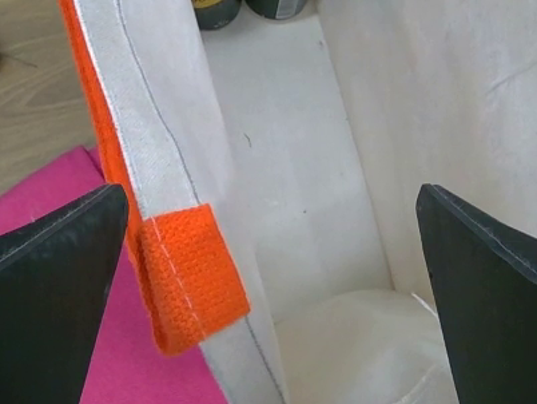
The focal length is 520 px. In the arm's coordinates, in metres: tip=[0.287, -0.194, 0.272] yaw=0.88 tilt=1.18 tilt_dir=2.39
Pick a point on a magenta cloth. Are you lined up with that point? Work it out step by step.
Magenta cloth: at (144, 399)
Going straight down, the gripper lands at: (237, 256)
Error right in the image ≈ -0.058 m
Error up in the image ≈ -0.093 m
Image right, in the arm's axes = (cos(yaw), sin(yaw)) = (cos(0.88), sin(0.88)) = (0.637, 0.771)
Image up, in the arm's axes = (-sin(yaw), cos(yaw)) = (-0.771, 0.637)
Move = error right × image right + error up × image up = -0.058 × (0.637, 0.771) + (-0.093) × (-0.771, 0.637) = (0.035, -0.104) m
New position = tip + move = (0.287, -0.194) + (0.035, -0.104) = (0.322, -0.298) m
Length of the move = √(0.035² + (-0.104)²) = 0.110 m
Lined up (within 0.02 m)? 0.110 ≥ 0.02, so no
